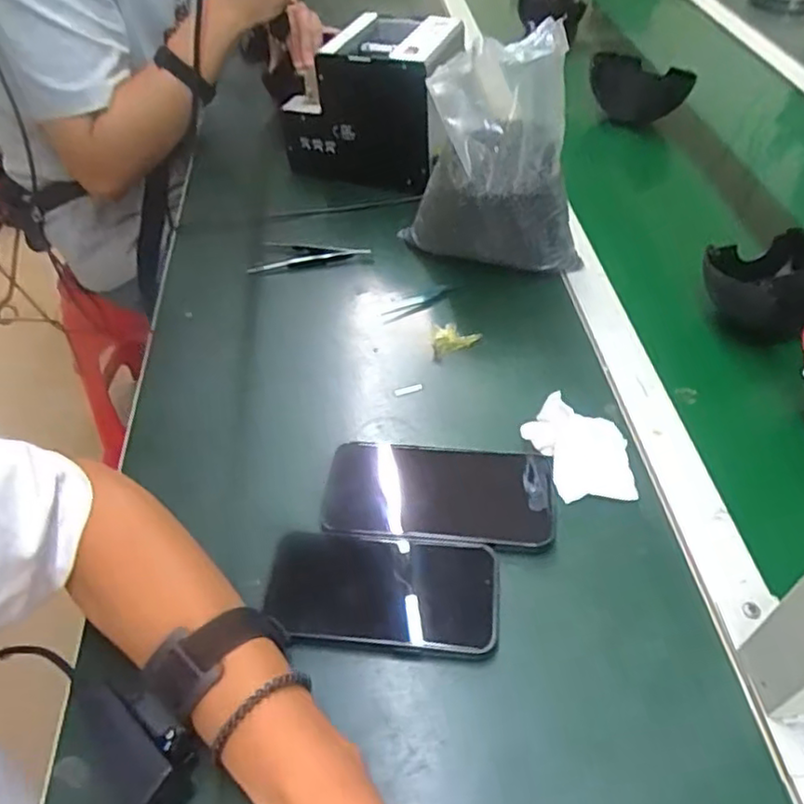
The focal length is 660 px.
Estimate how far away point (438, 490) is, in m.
0.464
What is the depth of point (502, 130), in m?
0.552
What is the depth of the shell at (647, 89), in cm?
86.7
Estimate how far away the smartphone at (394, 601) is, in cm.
42.0
